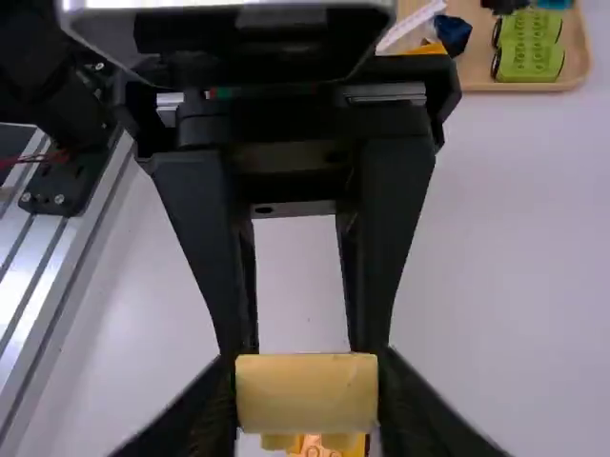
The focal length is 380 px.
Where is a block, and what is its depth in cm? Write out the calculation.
Location: (307, 393)
Edges: (236, 404), (377, 404)
Span in pixels = 377 − 236 = 141 px
Real span ≈ 3.1 cm
Depth = focal length × real span / span in pixels = 380 × 3.1 / 141 = 8.4 cm
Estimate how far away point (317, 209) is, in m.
0.16
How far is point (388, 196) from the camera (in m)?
0.10
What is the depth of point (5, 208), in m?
0.38
